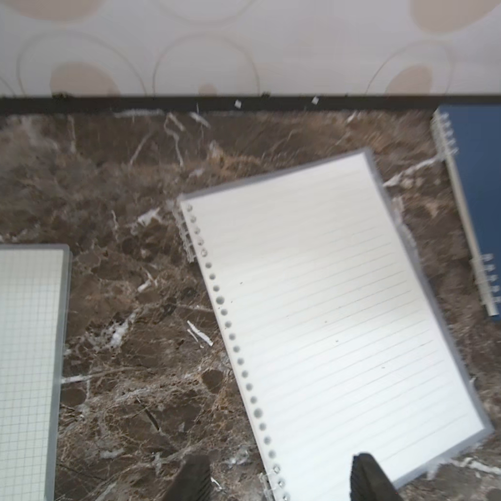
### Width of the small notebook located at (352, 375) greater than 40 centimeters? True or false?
false

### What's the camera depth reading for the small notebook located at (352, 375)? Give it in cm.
26.8

